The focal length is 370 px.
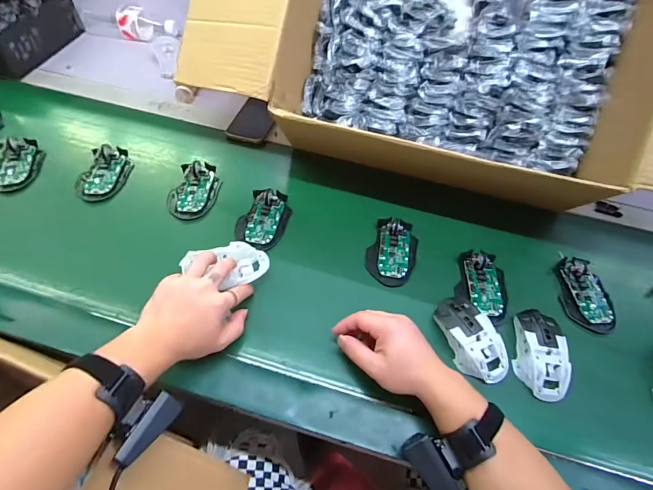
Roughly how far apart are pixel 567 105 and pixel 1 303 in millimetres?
875

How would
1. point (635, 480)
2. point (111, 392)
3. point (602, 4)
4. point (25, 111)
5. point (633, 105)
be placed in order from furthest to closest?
1. point (25, 111)
2. point (602, 4)
3. point (633, 105)
4. point (635, 480)
5. point (111, 392)

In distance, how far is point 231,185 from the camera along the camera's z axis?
0.70 meters

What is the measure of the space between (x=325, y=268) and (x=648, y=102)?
19.12 inches

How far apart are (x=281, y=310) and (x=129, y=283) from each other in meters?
0.33

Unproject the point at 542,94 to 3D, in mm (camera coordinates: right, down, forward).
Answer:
(351, -243, 583)

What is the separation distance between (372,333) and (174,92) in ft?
2.12

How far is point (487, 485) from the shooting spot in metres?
0.36

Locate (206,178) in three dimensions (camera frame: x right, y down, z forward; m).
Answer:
(-0.201, -0.112, 0.631)

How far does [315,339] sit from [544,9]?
625 mm

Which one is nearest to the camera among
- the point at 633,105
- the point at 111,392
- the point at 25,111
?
the point at 111,392

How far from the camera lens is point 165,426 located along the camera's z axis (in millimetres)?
377

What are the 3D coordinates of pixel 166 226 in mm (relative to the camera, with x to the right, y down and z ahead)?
(-287, -34, 680)

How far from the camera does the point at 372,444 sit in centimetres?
42.3

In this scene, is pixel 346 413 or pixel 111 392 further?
pixel 346 413

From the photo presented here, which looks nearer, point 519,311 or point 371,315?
point 371,315

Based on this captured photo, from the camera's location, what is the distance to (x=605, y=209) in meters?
0.63

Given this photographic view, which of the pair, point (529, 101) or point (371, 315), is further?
point (529, 101)

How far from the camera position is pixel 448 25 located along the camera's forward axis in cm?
61.6

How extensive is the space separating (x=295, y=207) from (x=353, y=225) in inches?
4.05

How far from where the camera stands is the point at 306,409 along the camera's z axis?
0.44 metres

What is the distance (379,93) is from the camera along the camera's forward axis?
2.073 ft

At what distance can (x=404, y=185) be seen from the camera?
0.71 m
